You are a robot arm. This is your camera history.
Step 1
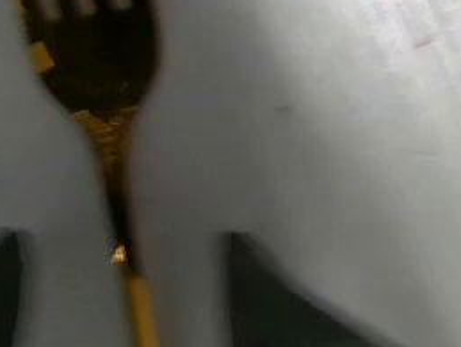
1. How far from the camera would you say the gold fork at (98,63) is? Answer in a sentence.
The gold fork at (98,63) appears at a camera distance of 0.131 m.
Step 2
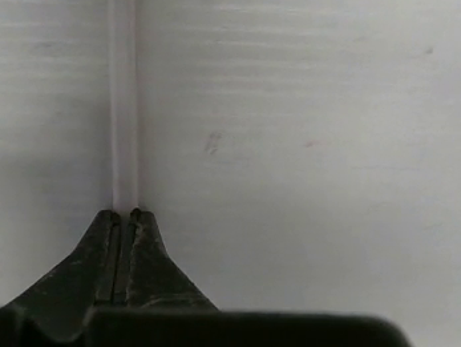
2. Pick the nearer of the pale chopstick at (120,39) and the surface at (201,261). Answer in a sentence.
Comparing the pale chopstick at (120,39) with the surface at (201,261), the nearer to the camera is the pale chopstick at (120,39).
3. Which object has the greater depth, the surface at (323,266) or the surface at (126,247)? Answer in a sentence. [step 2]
Of the two, the surface at (323,266) and the surface at (126,247), the farther is the surface at (323,266).
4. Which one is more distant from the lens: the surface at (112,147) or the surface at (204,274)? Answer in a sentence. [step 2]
Of the surface at (112,147) and the surface at (204,274), the one with the larger depth is the surface at (204,274).
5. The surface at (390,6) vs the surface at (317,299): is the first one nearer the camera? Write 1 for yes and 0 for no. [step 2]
1
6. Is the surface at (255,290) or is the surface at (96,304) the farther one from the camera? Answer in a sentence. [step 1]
Looking at the surface at (255,290) and the surface at (96,304), the one further back is the surface at (96,304).
